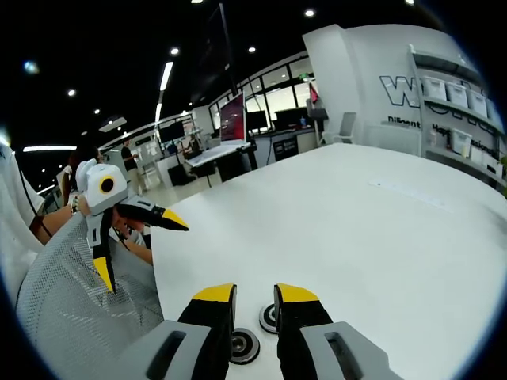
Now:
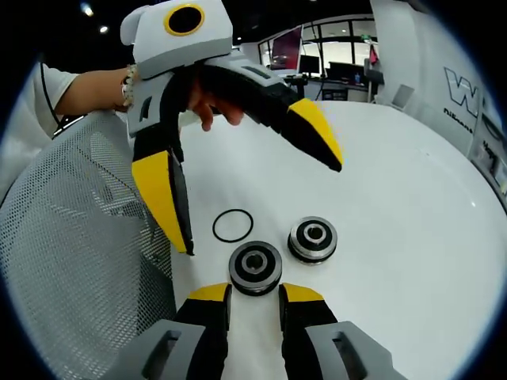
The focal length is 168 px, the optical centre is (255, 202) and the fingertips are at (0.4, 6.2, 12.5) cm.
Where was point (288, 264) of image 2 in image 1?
[264, 338]
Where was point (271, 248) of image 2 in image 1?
[247, 331]
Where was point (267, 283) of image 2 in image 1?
[250, 356]
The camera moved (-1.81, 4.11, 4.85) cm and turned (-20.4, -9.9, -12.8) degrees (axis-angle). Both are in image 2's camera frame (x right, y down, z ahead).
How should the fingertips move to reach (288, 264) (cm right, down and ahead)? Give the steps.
Same point in image 1: (264, 338)
Lens distortion: too large to triangulate
Estimated depth ≈ 13.7 cm
Right of the camera ≈ 2.9 cm
Down from the camera ≈ 5.4 cm
From the fingertips = (right, down, depth) - fingertips = (2.9, 5.4, 13.7) - (0.4, 6.2, 12.5) = (2.5, -0.8, 1.2) cm
Between the fingers? maybe
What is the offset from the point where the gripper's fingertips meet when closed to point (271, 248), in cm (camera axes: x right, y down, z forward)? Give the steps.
Same point in image 1: (247, 331)
Lens distortion: too large to triangulate
Estimated depth ≈ 13.1 cm
Right of the camera = (x - centre x) * depth / focal length = (271 - 255) * 13.1 / 168 = 1.2 cm
Down from the camera = (y - centre y) * depth / focal length = (248 - 202) * 13.1 / 168 = 3.6 cm
From the fingertips = (right, down, depth) - fingertips = (1.2, 3.6, 13.1) - (0.4, 6.2, 12.5) = (0.8, -2.6, 0.6) cm
Between the fingers? no
